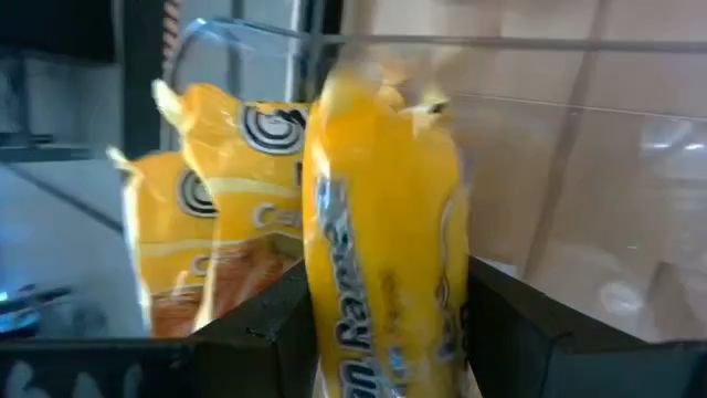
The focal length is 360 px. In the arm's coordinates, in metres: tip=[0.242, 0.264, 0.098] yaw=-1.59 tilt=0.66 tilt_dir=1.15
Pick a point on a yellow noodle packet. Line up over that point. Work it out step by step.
Yellow noodle packet: at (387, 254)
Where the gripper would land: (485, 221)
Gap right in the image ≈ 0.017 m, after correcting for the viewing angle (in raw pixels, the point is left of the landing spot)
Gap up in the image ≈ 0.011 m, after correcting for the viewing angle (in raw pixels, the point is below the landing spot)
Image right, in the arm's axes = (cos(yaw), sin(yaw)) = (cos(-1.59), sin(-1.59)) = (-0.019, -1.000)
Image up, in the arm's axes = (-sin(yaw), cos(yaw)) = (1.000, -0.019)
Move = gap right · image right + gap up · image up = 0.017 · (-0.019, -1.000) + 0.011 · (1.000, -0.019) = (0.011, -0.017) m
Goal = tip + move = (0.242, 0.264) + (0.011, -0.017) = (0.253, 0.247) m
Length of the move = √(0.011² + (-0.017)²) = 0.02025 m
Lined up to begin with (within 0.02 m)? 0.02025 ≥ 0.02, so no
